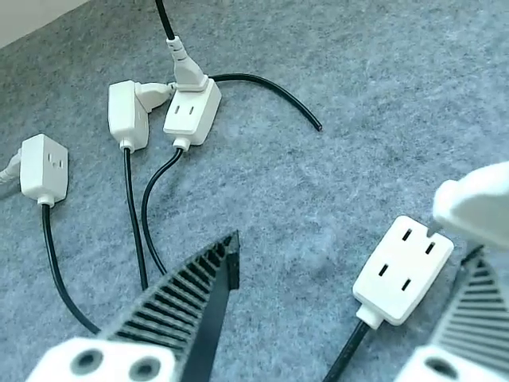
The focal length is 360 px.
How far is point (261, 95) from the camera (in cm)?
26.9
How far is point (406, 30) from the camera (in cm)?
25.6
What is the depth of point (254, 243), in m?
0.22
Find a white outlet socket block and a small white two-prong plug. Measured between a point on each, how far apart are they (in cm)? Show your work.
White outlet socket block: at (401, 270), depth ≈ 17.5 cm
Small white two-prong plug: at (477, 204), depth ≈ 9.0 cm
Offset in the image plane ≈ 3.9 cm
Depth offset = 17.5 − 9.0 = 8.5 cm
Total distance = √(offset in the image plane² + depth offset²) = √(3.9² + 8.5²) = 9.4 cm
